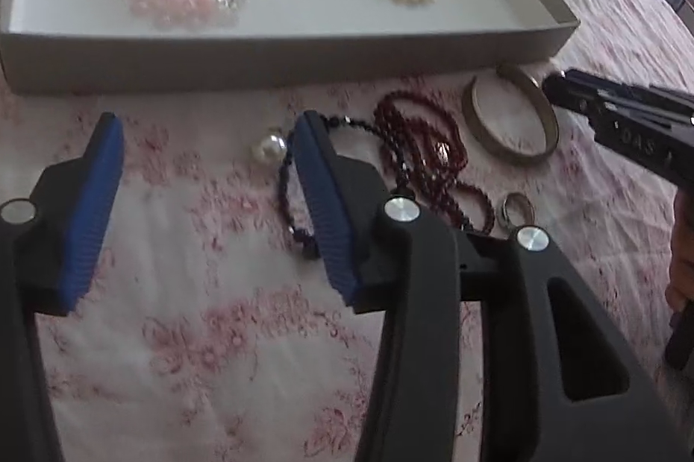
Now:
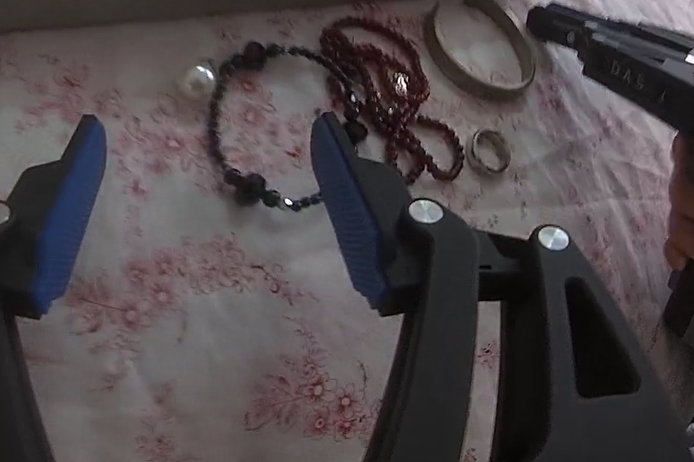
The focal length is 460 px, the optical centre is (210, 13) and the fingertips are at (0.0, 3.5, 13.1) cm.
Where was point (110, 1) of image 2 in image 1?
[193, 73]
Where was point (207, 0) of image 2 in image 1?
[274, 73]
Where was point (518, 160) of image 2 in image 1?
[541, 220]
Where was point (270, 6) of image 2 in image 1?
[329, 78]
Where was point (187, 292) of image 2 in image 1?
[258, 336]
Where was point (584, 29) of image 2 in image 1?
[597, 97]
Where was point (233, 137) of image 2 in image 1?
[300, 200]
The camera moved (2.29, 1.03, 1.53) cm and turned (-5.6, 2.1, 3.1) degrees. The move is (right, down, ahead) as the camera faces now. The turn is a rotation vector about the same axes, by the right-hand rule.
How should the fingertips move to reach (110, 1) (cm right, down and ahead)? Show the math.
Match in image 1: (193, 73)
Lens distortion: small
With the camera's turn undone = (193, 73) rotated by (5.6, -2.1, -3.1) degrees = (178, 29)
Parallax in x = 178 - 110 = 68 px
Pixels from centre = 178 - 210 = -32 px
Depth = (focal length · move right - pixels from centre · move ahead) / parallax = (460 · 2.29 - (-32) · 1.53) / 68 = (1053.4 - (-48.96)) / 68 = 1102.36 / 68 = 16.2 cm
Right of the camera = (x - centre x) · depth / focal length = (110 - 210) · 16.2 / 460 = -3.5 cm
Down from the camera = (y - centre y) · depth / focal length = (1 - 13) · 16.2 / 460 = -0.4 cm
From the fingertips = (right, down, depth) - fingertips = (-3.5, -0.4, 16.2) - (0.0, 3.5, 13.1) = (-3.5, -3.9, 3.1) cm
Would closing now pinch that exact spot? no
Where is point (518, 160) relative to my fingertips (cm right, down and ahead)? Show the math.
Match in image 1: (541, 220)
Lens distortion: too large to triangulate
Depth by eye ≈ 16.0 cm
Right of the camera ≈ 13.5 cm
Down from the camera ≈ 6.4 cm
From the fingertips = (right, down, depth) - fingertips = (13.5, 6.4, 16.0) - (0.0, 3.5, 13.1) = (13.5, 2.9, 2.9) cm
Would closing now pinch that exact spot? no
